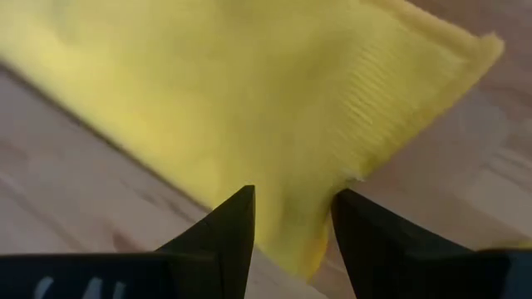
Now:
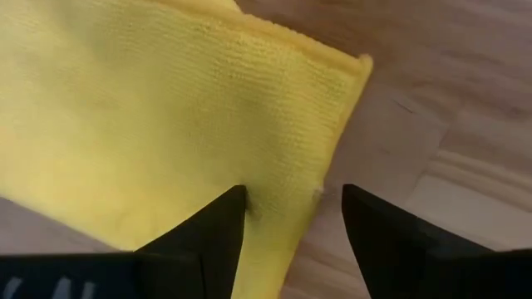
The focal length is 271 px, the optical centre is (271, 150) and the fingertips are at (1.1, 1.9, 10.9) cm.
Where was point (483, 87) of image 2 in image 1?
out of view
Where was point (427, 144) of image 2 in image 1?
[492, 142]
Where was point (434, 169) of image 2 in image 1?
[493, 164]
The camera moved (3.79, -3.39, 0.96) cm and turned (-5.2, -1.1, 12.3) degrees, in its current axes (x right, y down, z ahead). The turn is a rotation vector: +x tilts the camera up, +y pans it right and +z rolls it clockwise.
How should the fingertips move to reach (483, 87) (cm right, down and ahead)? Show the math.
Same point in image 1: out of view, so can't triangulate
Depth by eye ≈ 9.1 cm
Right of the camera ≈ 7.3 cm
Down from the camera ≈ -2.2 cm
Offset = (right, down, depth) − fingertips = (7.3, -2.2, 9.1) − (1.1, 1.9, 10.9) = (6.2, -4.1, -1.8) cm
Is that point where the fingertips would close? no
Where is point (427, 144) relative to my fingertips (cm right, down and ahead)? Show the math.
Same point in image 1: (492, 142)
Lens distortion: small
Corrected for the turn = (492, 142) rotated by (5.2, 1.1, -12.3) degrees = (494, 68)
Shift in y = 68 − 144 = -76 px
Pixels from centre = 68 − 150 = -82 px
Depth = (focal length × move down − pixels from centre × move ahead) / shift = (271 × (-3.39) − (-82) × 0.96) / (-76) = (-918.69 − (-78.72)) / (-76) = -839.97 / (-76) = 11.1 cm
Right of the camera = (x − centre x) × depth / focal length = (427 − 271) × 11.1 / 271 = 6.4 cm
Down from the camera = (y − centre y) × depth / focal length = (144 − 150) × 11.1 / 271 = -0.2 cm
Offset = (right, down, depth) − fingertips = (6.4, -0.2, 11.1) − (1.1, 1.9, 10.9) = (5.3, -2.1, 0.2) cm
Is that point where the fingertips would close? no
